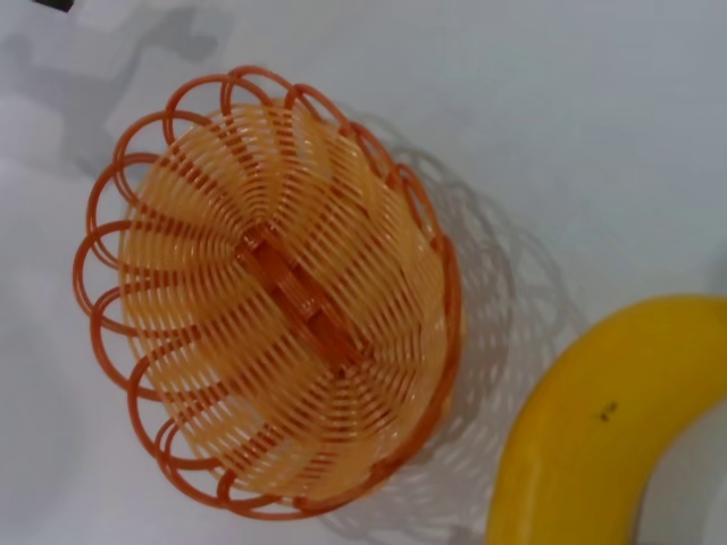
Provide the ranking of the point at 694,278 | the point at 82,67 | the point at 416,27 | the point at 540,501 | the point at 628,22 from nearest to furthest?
1. the point at 540,501
2. the point at 694,278
3. the point at 628,22
4. the point at 416,27
5. the point at 82,67

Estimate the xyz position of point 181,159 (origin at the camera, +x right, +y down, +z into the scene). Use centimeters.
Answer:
(-7.7, -4.6, 27.9)

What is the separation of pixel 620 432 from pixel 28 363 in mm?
272

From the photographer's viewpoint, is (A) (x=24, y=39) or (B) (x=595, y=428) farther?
(A) (x=24, y=39)

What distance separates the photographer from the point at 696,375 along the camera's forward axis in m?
0.170

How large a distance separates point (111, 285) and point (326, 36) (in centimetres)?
15.1

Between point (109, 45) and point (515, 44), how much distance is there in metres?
0.242

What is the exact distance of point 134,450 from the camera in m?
0.279

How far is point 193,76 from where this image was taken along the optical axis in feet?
1.147

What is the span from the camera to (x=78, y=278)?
0.330 m

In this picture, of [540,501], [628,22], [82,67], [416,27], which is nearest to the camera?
[540,501]

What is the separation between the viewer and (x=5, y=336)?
342 mm

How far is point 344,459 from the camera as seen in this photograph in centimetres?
22.0

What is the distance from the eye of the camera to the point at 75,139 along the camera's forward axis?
1.232 feet

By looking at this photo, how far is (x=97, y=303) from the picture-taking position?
31.4 centimetres

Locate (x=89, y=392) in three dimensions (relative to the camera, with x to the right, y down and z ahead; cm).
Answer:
(-12.3, 5.2, 30.3)

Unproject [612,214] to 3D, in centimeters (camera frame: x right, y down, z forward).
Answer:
(7.9, -2.0, 22.5)

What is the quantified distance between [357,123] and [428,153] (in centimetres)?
3.9

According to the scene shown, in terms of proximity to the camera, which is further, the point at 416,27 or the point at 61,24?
the point at 61,24

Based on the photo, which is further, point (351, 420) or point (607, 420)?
point (351, 420)

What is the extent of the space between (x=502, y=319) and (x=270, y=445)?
3.47 inches

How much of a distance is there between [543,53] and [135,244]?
174 mm

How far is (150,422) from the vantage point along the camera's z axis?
11.06 inches
